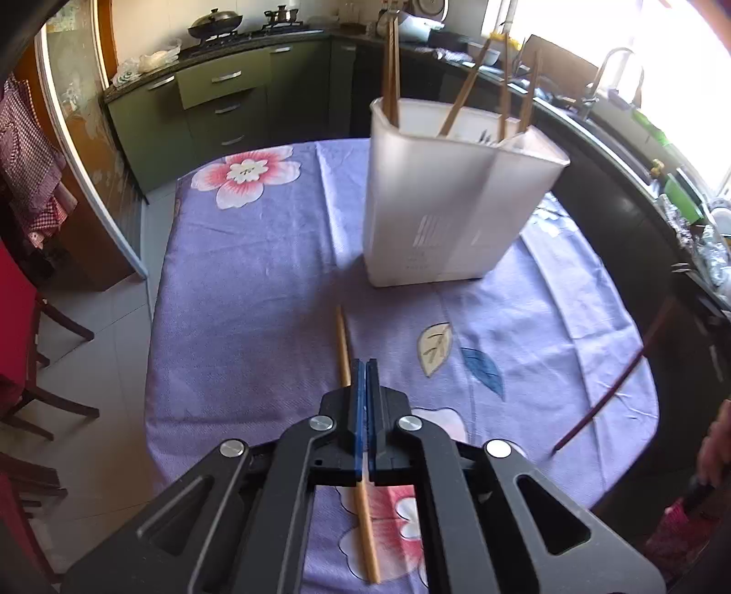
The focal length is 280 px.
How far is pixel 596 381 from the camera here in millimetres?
228

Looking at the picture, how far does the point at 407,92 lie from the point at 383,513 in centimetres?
128.1

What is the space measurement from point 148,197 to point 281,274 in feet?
5.642

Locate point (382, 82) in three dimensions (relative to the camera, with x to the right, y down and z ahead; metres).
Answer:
(0.085, -0.994, 1.002)

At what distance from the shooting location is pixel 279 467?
0.203 ft

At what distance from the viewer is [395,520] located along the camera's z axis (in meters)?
0.162

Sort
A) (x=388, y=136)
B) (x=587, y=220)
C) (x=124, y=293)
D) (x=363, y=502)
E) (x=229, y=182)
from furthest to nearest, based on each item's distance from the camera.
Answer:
(x=124, y=293), (x=587, y=220), (x=229, y=182), (x=363, y=502), (x=388, y=136)

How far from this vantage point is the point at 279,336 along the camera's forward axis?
232mm

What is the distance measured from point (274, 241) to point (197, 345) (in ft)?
0.439

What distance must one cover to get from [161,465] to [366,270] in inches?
10.49

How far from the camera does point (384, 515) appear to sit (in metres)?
0.164

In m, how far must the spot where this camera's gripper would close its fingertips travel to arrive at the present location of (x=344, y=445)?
0.056

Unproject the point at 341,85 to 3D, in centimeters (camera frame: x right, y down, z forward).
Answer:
(-12.7, -121.5, 125.3)

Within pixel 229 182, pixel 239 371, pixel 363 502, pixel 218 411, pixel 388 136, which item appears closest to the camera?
pixel 388 136

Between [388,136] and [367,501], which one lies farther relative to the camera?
[367,501]

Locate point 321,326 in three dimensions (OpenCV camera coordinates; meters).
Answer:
(-0.036, 0.023, 0.240)

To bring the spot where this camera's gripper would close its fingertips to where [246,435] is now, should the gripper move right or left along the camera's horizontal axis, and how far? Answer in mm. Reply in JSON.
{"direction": "left", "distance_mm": 91}

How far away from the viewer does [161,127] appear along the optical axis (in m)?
0.985

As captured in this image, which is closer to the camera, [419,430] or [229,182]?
[419,430]

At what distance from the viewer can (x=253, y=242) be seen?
283mm

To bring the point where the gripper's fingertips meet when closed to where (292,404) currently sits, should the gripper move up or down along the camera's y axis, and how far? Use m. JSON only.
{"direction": "down", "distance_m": 0.047}

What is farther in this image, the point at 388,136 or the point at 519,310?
the point at 519,310

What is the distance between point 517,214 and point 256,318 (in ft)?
0.783

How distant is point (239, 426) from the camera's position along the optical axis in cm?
18.8

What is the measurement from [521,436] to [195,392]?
0.286m

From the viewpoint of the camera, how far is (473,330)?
250mm

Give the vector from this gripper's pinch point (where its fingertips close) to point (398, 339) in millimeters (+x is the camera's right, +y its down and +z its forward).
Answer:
(31, 0, 110)
